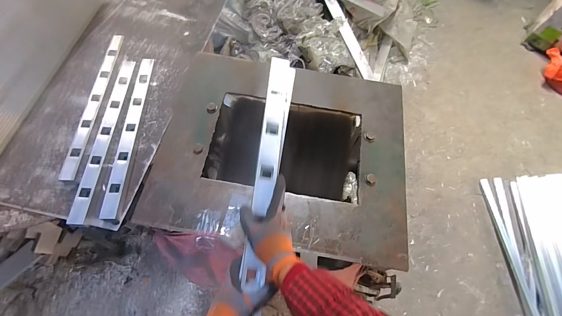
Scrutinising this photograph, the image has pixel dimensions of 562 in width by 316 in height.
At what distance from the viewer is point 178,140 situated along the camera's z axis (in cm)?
67.8

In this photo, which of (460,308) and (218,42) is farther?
(218,42)

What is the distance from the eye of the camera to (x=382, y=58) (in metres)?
1.726

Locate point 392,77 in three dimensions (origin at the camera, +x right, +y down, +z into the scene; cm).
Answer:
(66.4, -47.9, 169.6)

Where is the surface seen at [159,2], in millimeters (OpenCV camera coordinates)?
(-469, -601, 1100)

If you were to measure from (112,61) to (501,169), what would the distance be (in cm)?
181.1

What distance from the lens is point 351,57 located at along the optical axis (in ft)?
4.826

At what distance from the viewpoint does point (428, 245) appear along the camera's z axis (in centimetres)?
132.6

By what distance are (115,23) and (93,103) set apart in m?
0.370

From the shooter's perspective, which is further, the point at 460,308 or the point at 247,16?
the point at 247,16

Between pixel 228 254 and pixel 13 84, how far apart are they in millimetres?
776

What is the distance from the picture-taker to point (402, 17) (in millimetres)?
1703

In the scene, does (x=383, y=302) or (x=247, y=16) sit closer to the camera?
(x=383, y=302)

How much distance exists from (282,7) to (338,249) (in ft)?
4.360

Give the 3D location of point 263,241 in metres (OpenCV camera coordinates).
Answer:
(-0.029, 0.140, 0.479)

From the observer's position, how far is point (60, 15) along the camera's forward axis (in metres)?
0.880

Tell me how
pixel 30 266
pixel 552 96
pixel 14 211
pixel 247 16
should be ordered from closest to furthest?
pixel 14 211
pixel 30 266
pixel 247 16
pixel 552 96

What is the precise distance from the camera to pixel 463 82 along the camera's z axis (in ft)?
5.717

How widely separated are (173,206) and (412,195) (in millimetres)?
1208

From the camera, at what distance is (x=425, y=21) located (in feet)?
6.235

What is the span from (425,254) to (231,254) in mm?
1074

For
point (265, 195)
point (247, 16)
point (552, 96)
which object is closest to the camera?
point (265, 195)

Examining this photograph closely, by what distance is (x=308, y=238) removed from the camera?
60.6cm
